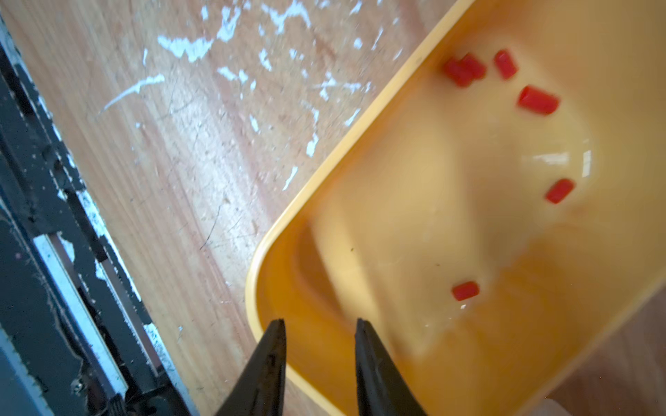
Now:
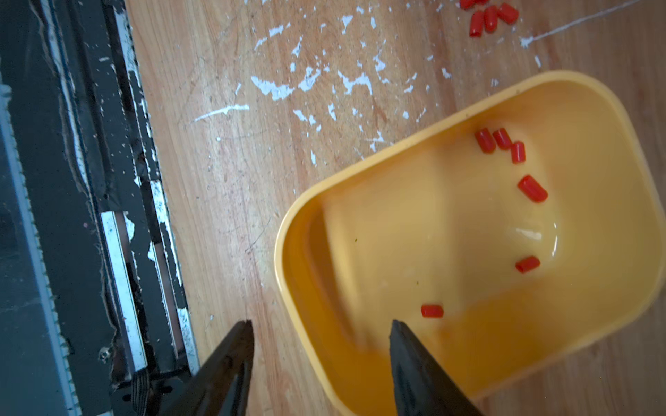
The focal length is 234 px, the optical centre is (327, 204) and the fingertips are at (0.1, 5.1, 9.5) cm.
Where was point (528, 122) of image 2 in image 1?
[507, 21]
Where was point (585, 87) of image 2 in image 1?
out of view
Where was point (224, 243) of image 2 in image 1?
[174, 245]
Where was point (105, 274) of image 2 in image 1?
[55, 304]
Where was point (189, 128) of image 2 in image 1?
[101, 119]
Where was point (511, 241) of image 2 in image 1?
[532, 172]
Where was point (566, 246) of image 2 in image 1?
[601, 153]
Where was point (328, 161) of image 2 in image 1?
[273, 124]
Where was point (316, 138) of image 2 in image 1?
[253, 98]
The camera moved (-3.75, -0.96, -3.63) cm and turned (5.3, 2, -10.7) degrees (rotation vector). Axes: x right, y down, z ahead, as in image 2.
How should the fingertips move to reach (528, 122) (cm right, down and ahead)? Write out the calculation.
In image 1: (507, 21)
Lens distortion: small, but non-square pixels can throw off triangulation
Depth ≈ 20.3 cm
Right of the camera ≈ 17.6 cm
Down from the camera ≈ -6.7 cm
Offset = (right, down, depth) - fingertips = (17.6, -6.7, 20.3) - (0.1, 5.1, 9.5) = (17.5, -11.8, 10.8) cm
Would closing now pinch that exact spot? no
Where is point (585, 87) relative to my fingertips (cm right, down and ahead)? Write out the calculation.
In image 1: out of view, so can't triangulate
Depth ≈ 15.8 cm
Right of the camera ≈ 17.5 cm
Down from the camera ≈ -7.4 cm
Offset = (right, down, depth) - fingertips = (17.5, -7.4, 15.8) - (0.1, 5.1, 9.5) = (17.4, -12.5, 6.3) cm
Would closing now pinch that exact spot? no
